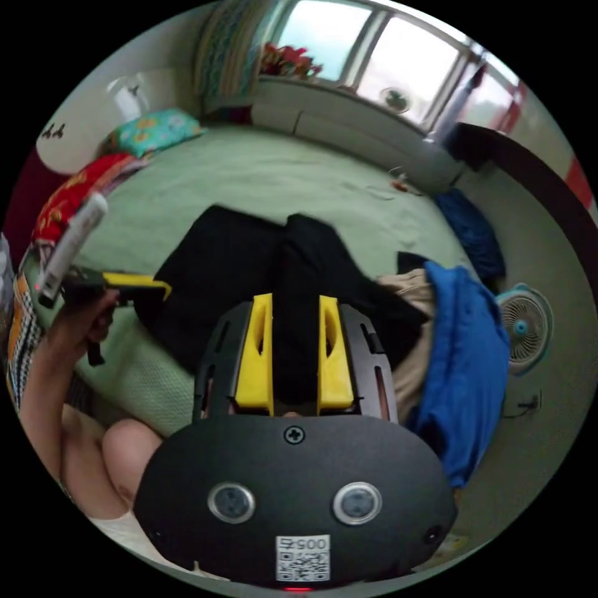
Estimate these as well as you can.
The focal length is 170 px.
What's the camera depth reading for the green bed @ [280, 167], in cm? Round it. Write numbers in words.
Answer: Sixty-one centimetres.
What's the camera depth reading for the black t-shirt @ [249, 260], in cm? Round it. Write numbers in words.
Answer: Thirty-four centimetres.
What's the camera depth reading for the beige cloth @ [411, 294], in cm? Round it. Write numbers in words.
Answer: Twenty-five centimetres.
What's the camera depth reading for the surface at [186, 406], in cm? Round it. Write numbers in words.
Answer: Twenty centimetres.
